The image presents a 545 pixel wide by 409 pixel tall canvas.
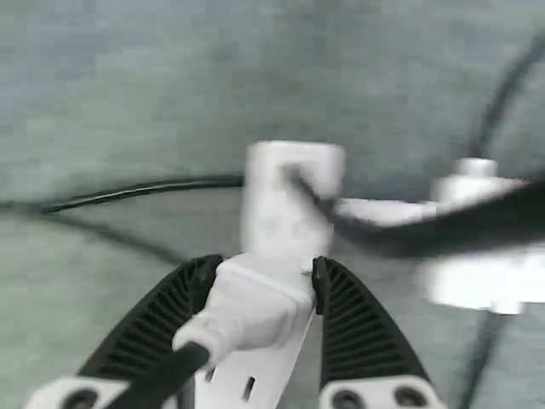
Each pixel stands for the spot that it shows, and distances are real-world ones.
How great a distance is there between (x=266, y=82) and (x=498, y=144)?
10.5 centimetres

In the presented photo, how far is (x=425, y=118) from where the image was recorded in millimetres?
169

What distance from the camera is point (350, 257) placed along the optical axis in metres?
0.174

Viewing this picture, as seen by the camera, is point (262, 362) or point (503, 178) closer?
point (262, 362)

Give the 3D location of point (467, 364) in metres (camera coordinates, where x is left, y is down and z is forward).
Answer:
(-0.087, 0.074, 0.179)

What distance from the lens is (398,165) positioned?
6.71 inches

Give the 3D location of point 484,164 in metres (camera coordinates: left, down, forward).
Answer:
(-0.088, -0.018, 0.166)

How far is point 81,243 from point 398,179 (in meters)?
0.145

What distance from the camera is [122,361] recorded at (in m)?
0.083

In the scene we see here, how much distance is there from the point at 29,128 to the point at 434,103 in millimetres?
177

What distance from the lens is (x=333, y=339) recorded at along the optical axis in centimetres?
9.2

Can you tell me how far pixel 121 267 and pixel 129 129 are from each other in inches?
2.43

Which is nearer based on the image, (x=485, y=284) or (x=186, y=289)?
(x=186, y=289)

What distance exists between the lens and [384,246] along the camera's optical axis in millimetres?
174

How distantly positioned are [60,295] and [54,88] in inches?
3.61

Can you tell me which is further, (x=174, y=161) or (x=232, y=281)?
(x=174, y=161)

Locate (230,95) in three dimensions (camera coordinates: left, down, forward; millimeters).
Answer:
(22, -48, 168)

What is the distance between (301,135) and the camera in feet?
0.555

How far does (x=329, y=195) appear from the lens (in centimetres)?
16.5

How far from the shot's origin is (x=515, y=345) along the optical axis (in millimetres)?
179

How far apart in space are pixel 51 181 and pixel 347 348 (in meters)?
0.148
